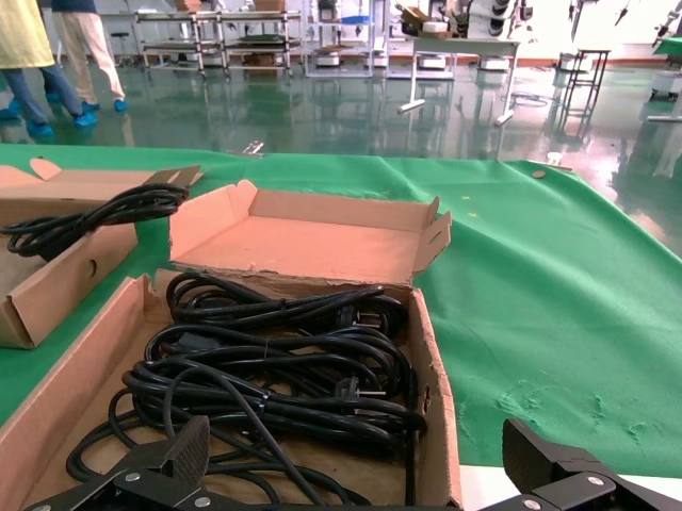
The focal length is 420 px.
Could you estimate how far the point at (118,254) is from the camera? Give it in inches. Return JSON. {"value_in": 17.5}
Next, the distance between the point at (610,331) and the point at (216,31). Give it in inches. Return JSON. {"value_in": 199.2}
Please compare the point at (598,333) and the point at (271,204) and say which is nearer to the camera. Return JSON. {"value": "point at (598,333)"}
